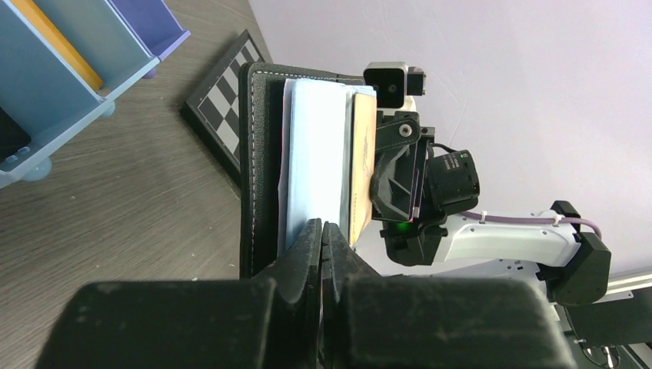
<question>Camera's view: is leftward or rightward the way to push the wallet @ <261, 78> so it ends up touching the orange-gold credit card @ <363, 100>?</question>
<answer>Rightward</answer>
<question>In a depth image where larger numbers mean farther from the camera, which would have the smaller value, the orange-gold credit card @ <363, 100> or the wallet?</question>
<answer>The wallet</answer>
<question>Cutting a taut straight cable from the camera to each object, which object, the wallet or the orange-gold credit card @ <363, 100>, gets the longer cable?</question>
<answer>The orange-gold credit card</answer>
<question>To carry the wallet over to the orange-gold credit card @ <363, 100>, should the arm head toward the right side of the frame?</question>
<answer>Yes</answer>
